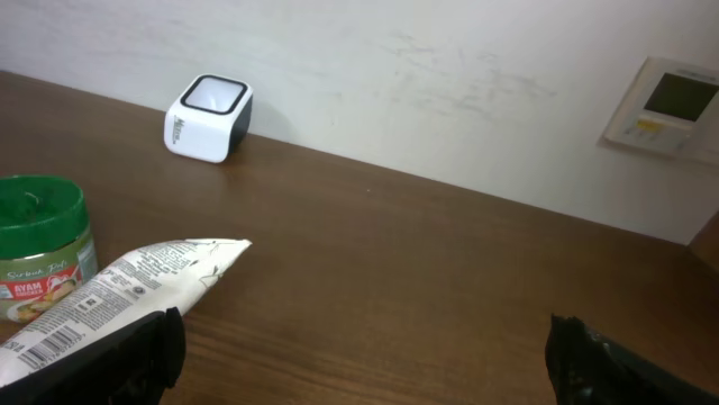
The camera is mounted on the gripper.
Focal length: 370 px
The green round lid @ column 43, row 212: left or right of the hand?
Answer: Left
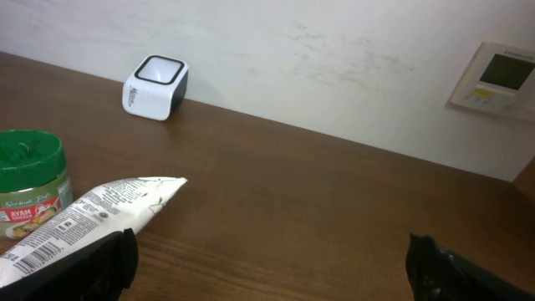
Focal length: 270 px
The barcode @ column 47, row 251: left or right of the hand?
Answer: Left
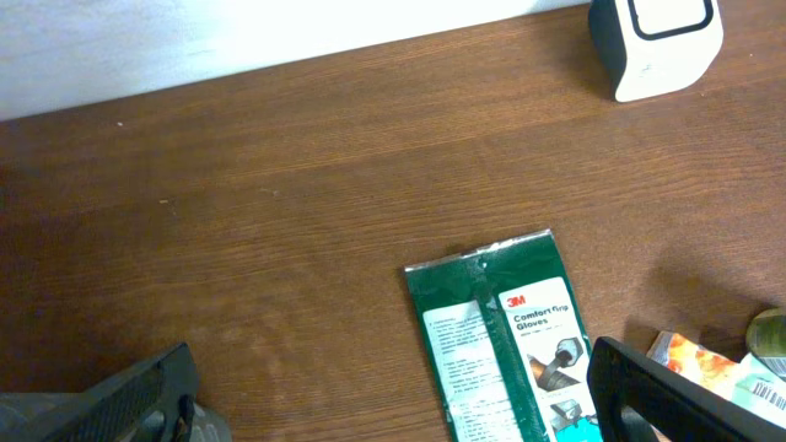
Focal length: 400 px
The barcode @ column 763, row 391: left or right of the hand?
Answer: Right
